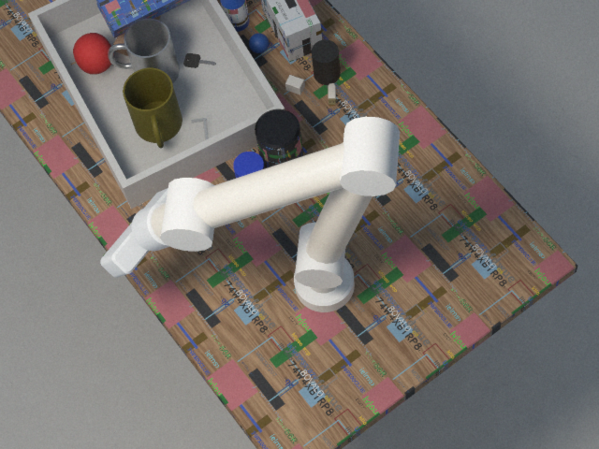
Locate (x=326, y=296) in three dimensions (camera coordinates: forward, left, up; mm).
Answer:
(2162, -42, -115)

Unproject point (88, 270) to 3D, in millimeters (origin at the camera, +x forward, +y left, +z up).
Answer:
(2929, 455, -100)

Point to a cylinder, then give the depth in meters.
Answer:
(326, 62), 2.308 meters

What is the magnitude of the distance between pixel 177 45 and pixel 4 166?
794 millimetres

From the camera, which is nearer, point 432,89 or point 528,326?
point 528,326

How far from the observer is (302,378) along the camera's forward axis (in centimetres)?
214.2

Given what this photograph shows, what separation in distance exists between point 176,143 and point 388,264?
429mm

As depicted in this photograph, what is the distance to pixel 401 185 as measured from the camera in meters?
2.28

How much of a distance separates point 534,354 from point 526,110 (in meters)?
0.57

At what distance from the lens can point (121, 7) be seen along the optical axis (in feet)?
7.54

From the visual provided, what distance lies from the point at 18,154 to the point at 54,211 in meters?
0.17

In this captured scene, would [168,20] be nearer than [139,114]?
No

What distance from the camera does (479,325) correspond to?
2161 millimetres

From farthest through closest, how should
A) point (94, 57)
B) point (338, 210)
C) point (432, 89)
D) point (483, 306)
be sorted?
point (432, 89) → point (94, 57) → point (483, 306) → point (338, 210)

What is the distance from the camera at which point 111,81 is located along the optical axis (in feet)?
7.88

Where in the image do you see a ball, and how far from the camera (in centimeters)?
(258,43), 238.1 centimeters

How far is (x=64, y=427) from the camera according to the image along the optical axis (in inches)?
109.41

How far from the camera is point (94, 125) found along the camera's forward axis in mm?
2282

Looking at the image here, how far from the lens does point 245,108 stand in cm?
236.0
